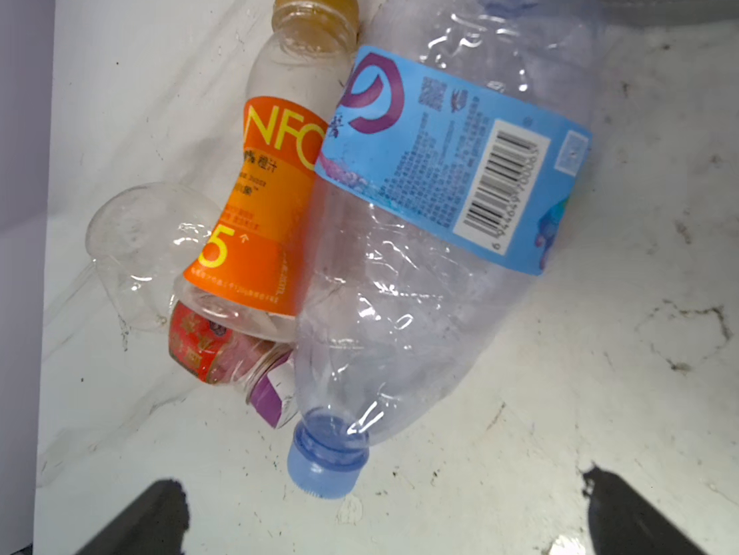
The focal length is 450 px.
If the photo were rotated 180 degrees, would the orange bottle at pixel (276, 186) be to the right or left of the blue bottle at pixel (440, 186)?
right
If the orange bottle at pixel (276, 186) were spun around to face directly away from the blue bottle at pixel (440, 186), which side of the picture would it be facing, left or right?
left
